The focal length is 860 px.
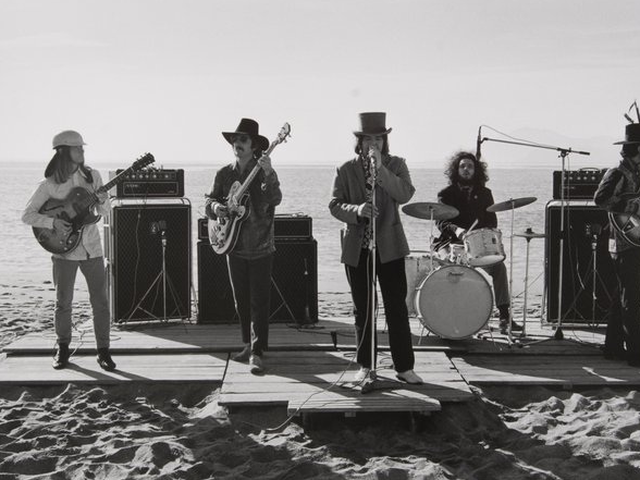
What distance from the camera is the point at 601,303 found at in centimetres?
840

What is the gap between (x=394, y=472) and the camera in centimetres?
487

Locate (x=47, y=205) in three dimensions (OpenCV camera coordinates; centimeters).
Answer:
(-210, -27, 669)

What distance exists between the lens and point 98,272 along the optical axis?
268 inches

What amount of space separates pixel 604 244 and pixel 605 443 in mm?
3457

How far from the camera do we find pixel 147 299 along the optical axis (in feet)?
28.6

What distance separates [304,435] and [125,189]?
3.97 m

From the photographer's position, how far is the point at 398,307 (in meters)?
5.81

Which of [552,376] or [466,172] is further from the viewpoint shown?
[466,172]

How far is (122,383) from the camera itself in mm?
6591

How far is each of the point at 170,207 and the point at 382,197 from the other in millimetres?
3556

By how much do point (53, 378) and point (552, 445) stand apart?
375 cm

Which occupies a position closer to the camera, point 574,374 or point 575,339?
point 574,374

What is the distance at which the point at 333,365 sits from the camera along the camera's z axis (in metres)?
6.88

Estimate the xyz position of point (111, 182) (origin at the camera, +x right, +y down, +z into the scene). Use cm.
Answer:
(-165, -46, 686)

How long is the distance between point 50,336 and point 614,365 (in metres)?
5.01

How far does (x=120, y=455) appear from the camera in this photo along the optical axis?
5.22 meters

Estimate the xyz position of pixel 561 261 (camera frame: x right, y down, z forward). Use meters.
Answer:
(2.30, 0.21, 8.14)

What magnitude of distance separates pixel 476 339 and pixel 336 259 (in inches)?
352

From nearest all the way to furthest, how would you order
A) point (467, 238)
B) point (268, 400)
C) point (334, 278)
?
point (268, 400) → point (467, 238) → point (334, 278)

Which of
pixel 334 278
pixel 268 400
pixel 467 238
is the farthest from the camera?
pixel 334 278

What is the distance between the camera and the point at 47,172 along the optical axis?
6.71 metres

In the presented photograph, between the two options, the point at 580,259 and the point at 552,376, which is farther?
the point at 580,259
